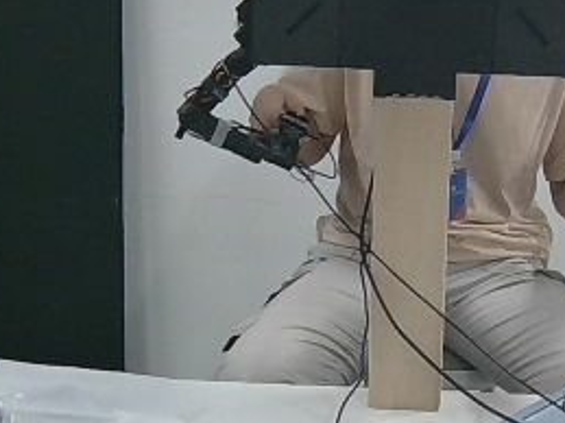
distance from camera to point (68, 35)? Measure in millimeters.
about 2483 mm
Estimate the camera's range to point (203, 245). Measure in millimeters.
about 2611 mm
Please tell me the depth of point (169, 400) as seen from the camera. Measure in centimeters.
about 122.7 cm
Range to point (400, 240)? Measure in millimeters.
about 1256 mm
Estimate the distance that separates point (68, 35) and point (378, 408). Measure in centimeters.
about 149.9 cm
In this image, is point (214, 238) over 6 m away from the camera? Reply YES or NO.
NO
